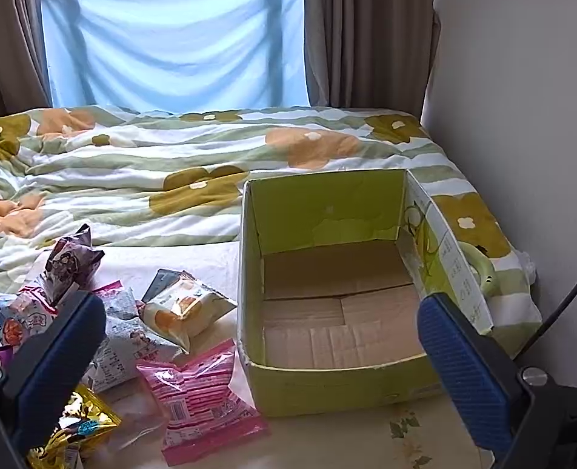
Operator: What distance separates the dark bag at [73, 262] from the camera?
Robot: around 447mm
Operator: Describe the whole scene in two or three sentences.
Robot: An open, empty cardboard box sits on a light surface next to a pile of colorful crinkled wrappers and bags on the left. Behind them is a bed with patterned bedding, and a curtained window is at the back. Two dark blue gripper fingers reach in from the lower left and right.
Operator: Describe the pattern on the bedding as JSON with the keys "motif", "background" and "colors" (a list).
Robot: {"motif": "large flowers", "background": "wavy stripes", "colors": ["white", "green", "orange", "mustard yellow"]}
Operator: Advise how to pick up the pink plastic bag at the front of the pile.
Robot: Pinch it gently across its middle.
